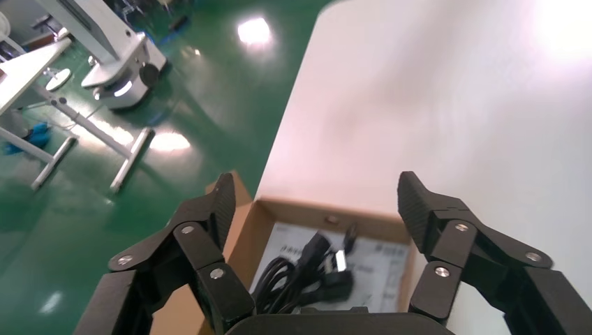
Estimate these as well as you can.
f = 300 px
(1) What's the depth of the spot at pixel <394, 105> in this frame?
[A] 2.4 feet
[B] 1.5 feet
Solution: B
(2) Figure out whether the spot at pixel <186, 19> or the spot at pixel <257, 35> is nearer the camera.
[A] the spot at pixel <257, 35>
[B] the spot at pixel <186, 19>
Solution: A
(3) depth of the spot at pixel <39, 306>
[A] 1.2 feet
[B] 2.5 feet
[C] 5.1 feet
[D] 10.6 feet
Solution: C
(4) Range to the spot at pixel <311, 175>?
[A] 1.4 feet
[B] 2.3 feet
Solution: A
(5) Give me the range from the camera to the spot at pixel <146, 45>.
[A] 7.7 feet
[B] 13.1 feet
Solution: A
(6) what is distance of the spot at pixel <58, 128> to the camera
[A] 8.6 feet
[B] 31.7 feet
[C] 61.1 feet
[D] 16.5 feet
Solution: A
